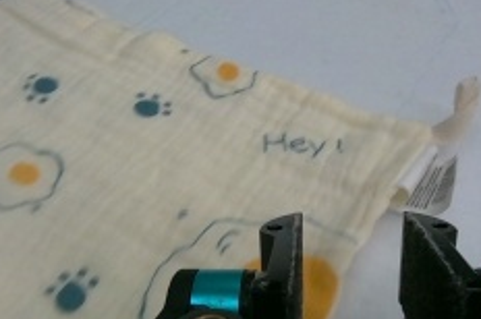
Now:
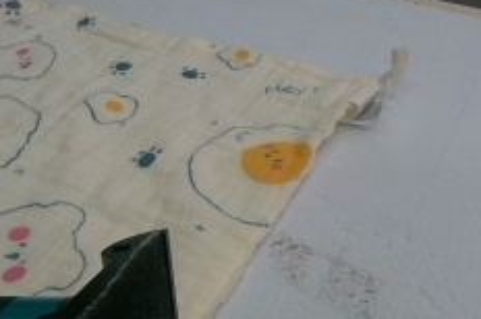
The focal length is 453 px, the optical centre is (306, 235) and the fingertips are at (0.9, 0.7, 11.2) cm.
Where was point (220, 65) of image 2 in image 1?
[195, 88]
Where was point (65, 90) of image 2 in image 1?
out of view
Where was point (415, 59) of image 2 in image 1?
out of view
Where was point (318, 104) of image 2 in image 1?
[345, 177]
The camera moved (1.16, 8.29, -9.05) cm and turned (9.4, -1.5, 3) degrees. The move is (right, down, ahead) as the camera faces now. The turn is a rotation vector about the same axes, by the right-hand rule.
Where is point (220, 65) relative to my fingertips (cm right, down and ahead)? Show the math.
In image 1: (195, 88)
Lens distortion: small
Without the rotation = (195, 88) rotated by (-9.4, 1.5, -3) degrees = (206, 173)
Parallax in y = 173 − 65 = 108 px
Pixels from centre = 173 − 235 = -62 px
Depth = (focal length × move down − pixels from centre × move ahead) ÷ parallax = (453 × 8.29 − (-62) × (-9.05)) ÷ 108 = (3755.37 − 561.1) ÷ 108 = 3194.27 ÷ 108 = 29.6 cm
Right of the camera = (x − centre x) × depth ÷ focal length = (220 − 306) × 29.6 ÷ 453 = -5.6 cm
Down from the camera = (y − centre y) × depth ÷ focal length = (65 − 235) × 29.6 ÷ 453 = -11.1 cm
From the fingertips = (right, down, depth) − fingertips = (-5.6, -11.1, 29.6) − (0.9, 0.7, 11.2) = (-6.5, -11.8, 18.4) cm
Between the fingers? no
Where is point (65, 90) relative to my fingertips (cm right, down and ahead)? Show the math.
In image 1: out of view, so can't triangulate
Estimated depth ≈ 26.9 cm
Right of the camera ≈ -14.5 cm
Down from the camera ≈ -8.7 cm
From the fingertips = (right, down, depth) − fingertips = (-14.5, -8.7, 26.9) − (0.9, 0.7, 11.2) = (-15.4, -9.4, 15.7) cm
Between the fingers? no
